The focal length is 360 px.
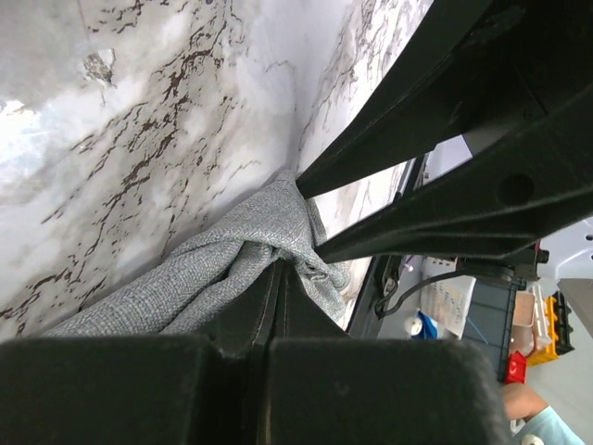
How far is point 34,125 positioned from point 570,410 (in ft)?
9.192

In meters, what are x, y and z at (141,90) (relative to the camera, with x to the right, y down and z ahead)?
(-0.038, -0.033, 0.087)

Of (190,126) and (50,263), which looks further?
(190,126)

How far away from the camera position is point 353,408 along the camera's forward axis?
0.030 m

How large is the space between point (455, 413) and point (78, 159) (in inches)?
3.21

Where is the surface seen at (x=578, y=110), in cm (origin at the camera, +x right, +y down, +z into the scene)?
(6.0, -2.5, 7.7)

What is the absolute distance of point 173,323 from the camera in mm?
96

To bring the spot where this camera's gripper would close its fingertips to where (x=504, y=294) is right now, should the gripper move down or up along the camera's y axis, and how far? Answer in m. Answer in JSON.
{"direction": "down", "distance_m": 0.413}

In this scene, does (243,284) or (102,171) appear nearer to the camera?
(102,171)

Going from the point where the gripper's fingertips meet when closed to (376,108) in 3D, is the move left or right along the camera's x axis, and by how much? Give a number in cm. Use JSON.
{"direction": "right", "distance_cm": 3.3}

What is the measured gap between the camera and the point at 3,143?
2.51 inches

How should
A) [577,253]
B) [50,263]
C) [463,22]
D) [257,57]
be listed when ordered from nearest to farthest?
[50,263] < [463,22] < [257,57] < [577,253]

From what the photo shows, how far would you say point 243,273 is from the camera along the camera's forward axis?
0.375 ft

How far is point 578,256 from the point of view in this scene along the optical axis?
0.326m

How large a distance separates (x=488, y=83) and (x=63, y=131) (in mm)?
129

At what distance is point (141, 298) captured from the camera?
0.295ft

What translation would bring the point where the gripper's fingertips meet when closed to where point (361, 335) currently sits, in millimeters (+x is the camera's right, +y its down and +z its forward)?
(72, 94, 227)

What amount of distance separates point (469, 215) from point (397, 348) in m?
0.080

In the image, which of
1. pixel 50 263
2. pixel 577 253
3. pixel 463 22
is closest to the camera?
pixel 50 263

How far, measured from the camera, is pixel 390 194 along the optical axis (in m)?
0.362

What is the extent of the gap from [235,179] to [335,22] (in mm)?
103

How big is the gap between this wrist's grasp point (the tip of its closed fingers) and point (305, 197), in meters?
0.034

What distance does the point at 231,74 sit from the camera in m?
0.115

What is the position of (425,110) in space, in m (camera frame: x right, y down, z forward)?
(0.044, -0.040, 0.126)

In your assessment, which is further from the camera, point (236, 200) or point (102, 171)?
point (236, 200)

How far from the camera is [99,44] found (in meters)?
0.076

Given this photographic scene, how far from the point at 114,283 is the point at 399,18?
0.915 feet
